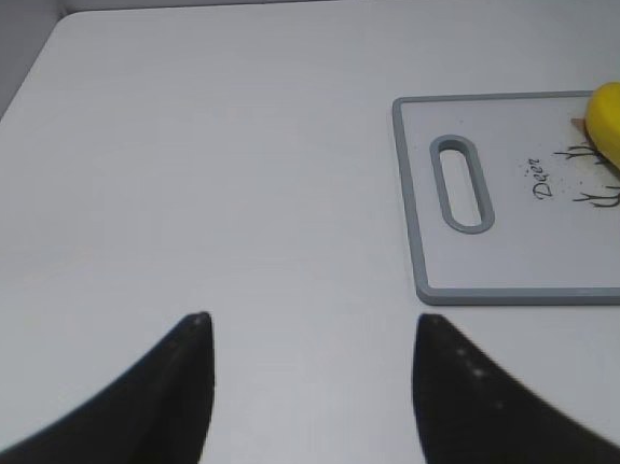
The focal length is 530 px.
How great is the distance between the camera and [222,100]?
53.4 centimetres

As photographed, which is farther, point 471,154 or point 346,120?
point 346,120

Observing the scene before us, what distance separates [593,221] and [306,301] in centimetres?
22.9

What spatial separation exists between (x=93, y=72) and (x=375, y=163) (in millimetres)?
334

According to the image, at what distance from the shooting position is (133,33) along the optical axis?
2.029 ft

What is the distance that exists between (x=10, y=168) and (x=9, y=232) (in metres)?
0.080

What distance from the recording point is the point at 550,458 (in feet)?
0.226

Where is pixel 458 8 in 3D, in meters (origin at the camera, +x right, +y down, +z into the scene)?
(0.174, -0.263, 0.616)

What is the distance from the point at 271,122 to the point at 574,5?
0.384 meters

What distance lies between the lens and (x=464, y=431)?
0.091 metres

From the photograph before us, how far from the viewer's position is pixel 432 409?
107mm

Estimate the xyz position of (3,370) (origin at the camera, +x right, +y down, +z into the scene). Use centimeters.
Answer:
(-20.8, 9.4, 36.5)

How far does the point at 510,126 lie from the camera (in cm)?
48.1

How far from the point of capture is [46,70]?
0.581 meters

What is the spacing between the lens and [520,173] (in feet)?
1.462

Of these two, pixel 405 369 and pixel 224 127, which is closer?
pixel 405 369

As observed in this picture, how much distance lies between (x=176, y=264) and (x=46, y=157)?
0.189 meters

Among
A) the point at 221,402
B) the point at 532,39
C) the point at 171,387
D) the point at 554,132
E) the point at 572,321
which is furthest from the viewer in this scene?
the point at 532,39

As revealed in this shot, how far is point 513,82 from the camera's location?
0.528m

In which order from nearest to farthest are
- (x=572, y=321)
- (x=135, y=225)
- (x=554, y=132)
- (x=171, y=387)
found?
(x=171, y=387) < (x=572, y=321) < (x=135, y=225) < (x=554, y=132)

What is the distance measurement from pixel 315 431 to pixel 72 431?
0.914ft

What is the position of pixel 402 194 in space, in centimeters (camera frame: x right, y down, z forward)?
(7.8, -3.2, 44.6)

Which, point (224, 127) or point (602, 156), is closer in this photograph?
point (602, 156)
